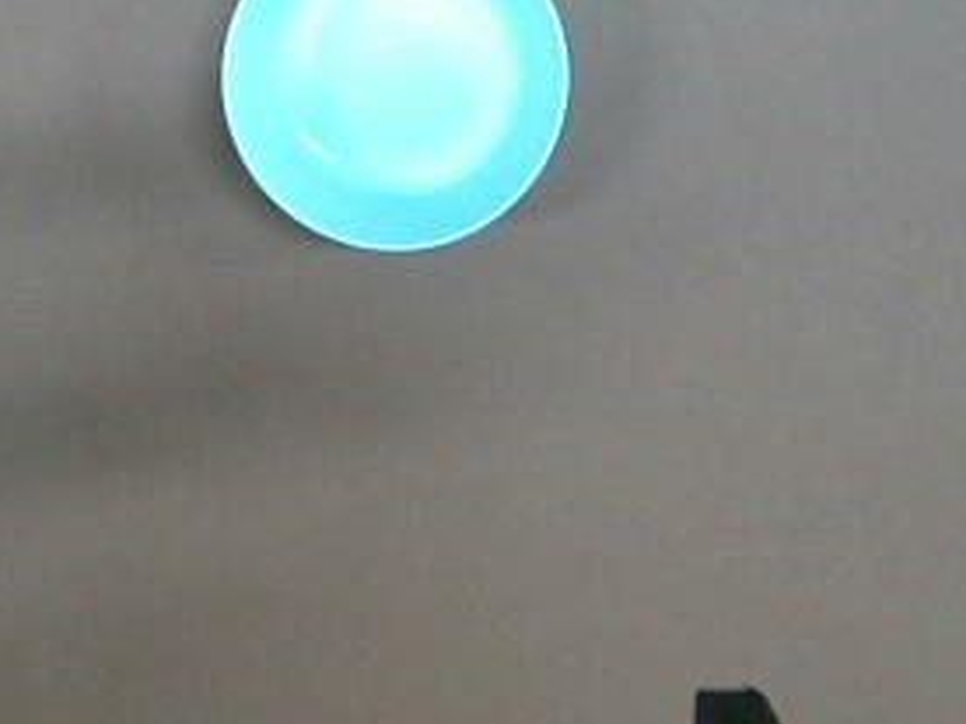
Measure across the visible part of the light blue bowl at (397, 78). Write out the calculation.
Real size ≈ 12.3 cm
Edge pixels: (222, 76), (565, 76)
Size in the image = 565 − 222 = 343 px
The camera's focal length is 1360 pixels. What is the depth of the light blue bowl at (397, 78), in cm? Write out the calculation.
Depth = focal length × real size ÷ size in the image = 1360 × 12.3 ÷ 343 = 48.8 cm
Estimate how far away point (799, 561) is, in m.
0.545
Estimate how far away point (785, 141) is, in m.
0.513
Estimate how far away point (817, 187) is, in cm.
51.6
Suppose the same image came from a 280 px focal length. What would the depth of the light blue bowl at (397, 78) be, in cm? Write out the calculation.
Depth = focal length × real size ÷ size in the image = 280 × 12.3 ÷ 343 = 10.0 cm
